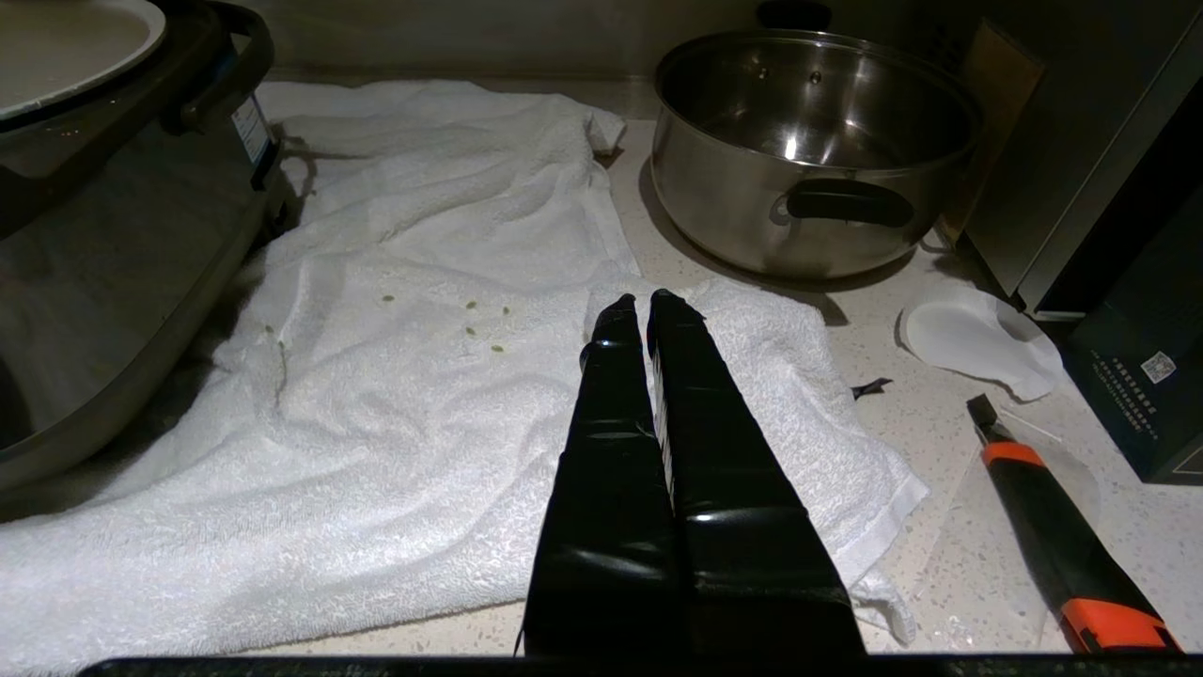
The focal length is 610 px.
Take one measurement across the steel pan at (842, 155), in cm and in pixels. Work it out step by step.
Real size ~ 21.6 cm
Edges: (652, 146), (958, 161)
Size in the image = sqrt((958 - 652)**2 + (161 - 146)**2) = 306 px
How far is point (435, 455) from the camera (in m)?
0.353
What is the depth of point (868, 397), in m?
0.405
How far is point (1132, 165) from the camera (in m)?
0.348
